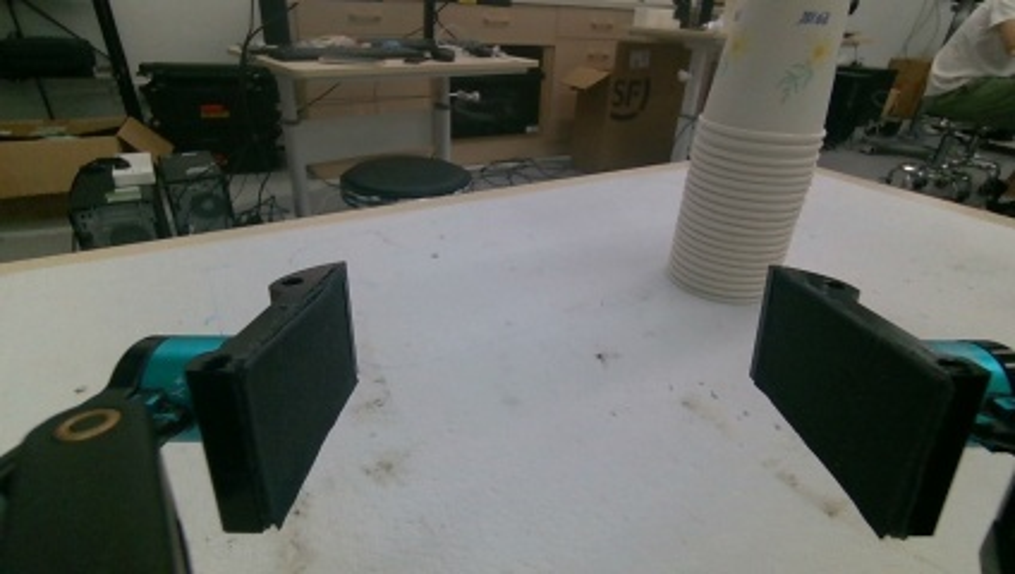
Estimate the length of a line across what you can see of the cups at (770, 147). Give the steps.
Real span ≈ 6.8 cm
Opposite edges: (698, 129), (816, 159)
Apparent span = sqrt((816 - 698)^2 + (159 - 129)^2) = 122 px
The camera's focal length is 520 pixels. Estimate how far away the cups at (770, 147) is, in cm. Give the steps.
Distance = focal length * real span / apparent span = 520 * 6.8 / 122 = 29.0 cm
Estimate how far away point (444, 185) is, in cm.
119.2
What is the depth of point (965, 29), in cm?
231.8
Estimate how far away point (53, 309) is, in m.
0.292
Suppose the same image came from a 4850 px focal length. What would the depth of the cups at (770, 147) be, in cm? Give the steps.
Distance = focal length * real span / apparent span = 4850 * 6.8 / 122 = 270.3 cm
